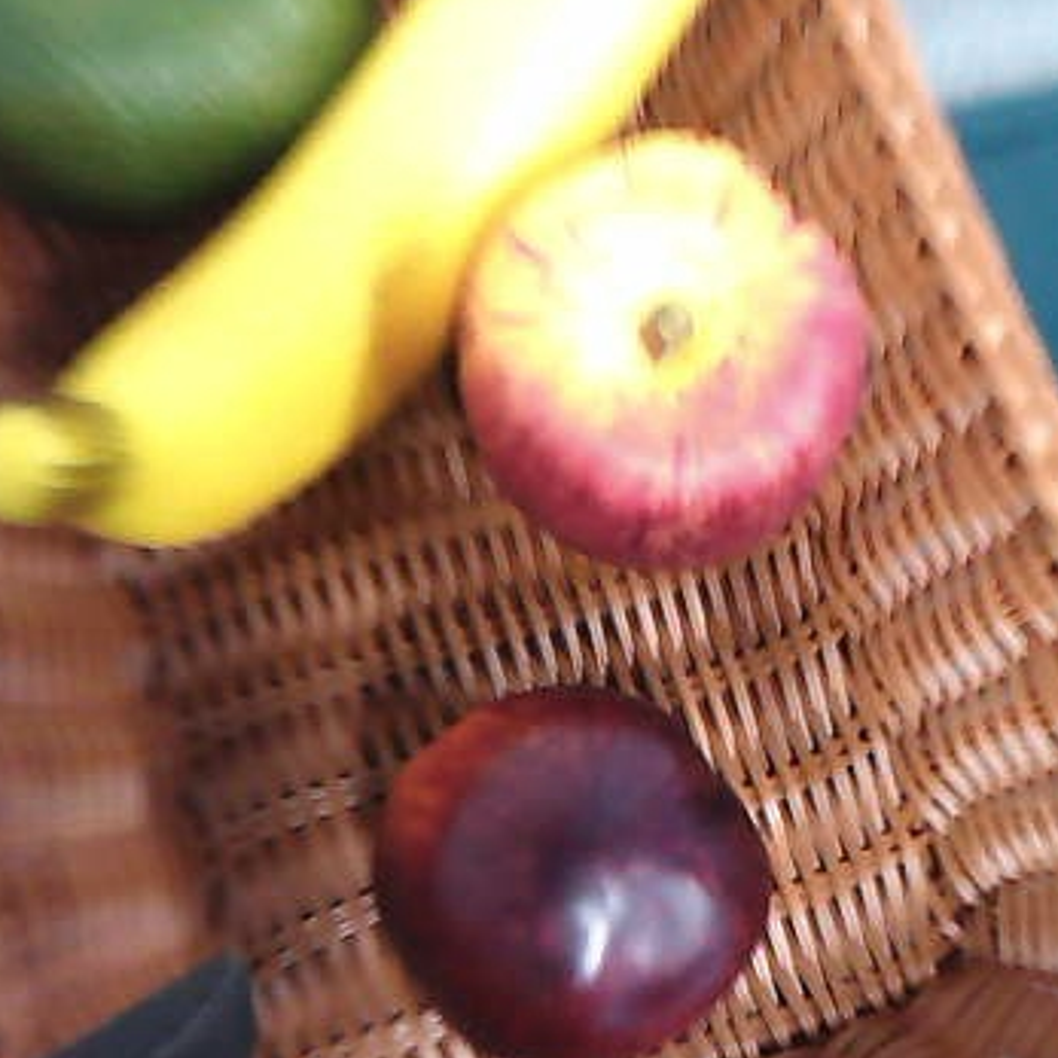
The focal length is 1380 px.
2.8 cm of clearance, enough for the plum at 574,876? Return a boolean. False
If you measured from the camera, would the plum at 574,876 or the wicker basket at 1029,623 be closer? The plum.
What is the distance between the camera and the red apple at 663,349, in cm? 22.0 cm.
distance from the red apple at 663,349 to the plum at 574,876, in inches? 3.3 in.
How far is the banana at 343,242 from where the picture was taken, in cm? 23.3 cm.
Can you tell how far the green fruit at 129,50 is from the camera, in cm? 23.2 cm.
